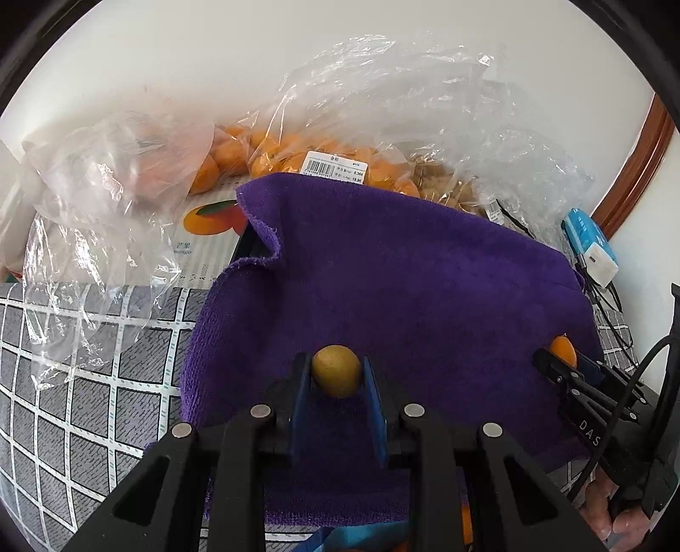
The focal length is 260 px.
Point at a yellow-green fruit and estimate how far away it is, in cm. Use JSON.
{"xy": [336, 367], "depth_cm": 11.4}
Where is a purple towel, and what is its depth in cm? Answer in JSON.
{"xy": [437, 292], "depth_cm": 18.4}
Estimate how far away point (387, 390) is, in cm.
8.8
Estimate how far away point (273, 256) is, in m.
0.126
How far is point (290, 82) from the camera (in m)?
0.183
